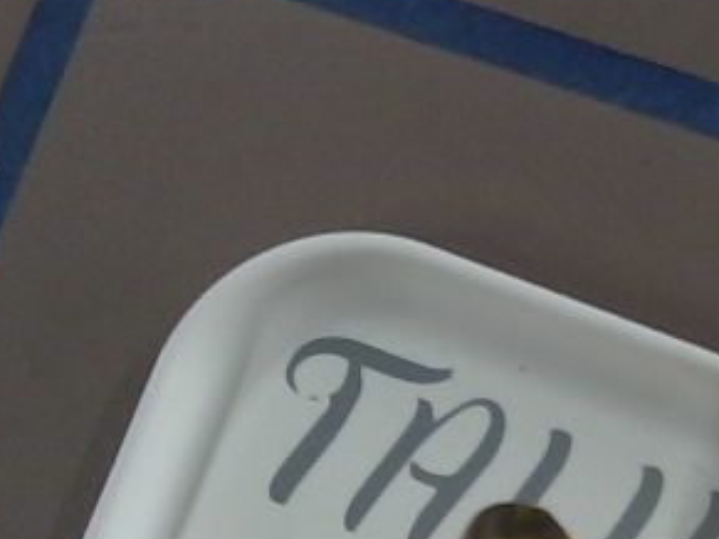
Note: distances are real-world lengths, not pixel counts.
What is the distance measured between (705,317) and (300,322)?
0.227 feet

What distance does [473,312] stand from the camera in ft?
0.63

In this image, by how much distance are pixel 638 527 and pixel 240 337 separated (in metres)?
0.07

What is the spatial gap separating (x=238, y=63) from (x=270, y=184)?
0.02 m

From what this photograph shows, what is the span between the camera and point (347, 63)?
0.21 metres

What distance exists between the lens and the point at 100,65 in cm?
21.8

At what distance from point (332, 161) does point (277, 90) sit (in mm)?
17

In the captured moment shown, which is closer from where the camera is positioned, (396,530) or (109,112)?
(396,530)

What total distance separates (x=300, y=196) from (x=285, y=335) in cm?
2.6

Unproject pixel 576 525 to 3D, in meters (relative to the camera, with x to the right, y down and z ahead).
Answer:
(0.036, 0.042, 0.186)

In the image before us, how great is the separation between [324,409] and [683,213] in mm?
70

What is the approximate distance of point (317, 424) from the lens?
19.6 cm

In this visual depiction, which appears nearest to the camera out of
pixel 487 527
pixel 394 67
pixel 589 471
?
pixel 487 527

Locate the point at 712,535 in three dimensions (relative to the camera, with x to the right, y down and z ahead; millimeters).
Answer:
(58, 44, 182)

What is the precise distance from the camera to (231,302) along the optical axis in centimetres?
19.2

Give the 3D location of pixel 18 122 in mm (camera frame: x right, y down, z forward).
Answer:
(-61, -26, 218)

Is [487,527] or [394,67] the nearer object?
[487,527]

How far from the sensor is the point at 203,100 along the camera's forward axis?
0.21 m

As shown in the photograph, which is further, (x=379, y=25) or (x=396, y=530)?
(x=379, y=25)

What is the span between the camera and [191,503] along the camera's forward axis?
0.20 meters

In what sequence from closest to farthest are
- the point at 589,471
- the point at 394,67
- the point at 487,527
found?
1. the point at 487,527
2. the point at 589,471
3. the point at 394,67

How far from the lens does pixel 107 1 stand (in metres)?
0.22

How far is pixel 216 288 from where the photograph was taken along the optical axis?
0.626 feet
